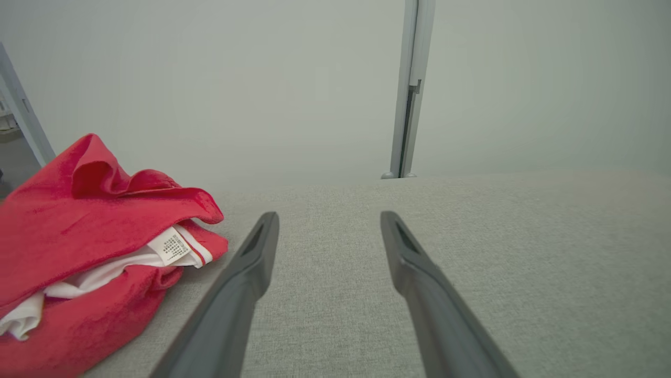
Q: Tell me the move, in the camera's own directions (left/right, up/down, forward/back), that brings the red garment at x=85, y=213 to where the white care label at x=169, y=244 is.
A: 0.064 m right, 0.030 m down, 0.019 m forward.
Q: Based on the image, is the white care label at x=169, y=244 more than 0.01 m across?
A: Yep.
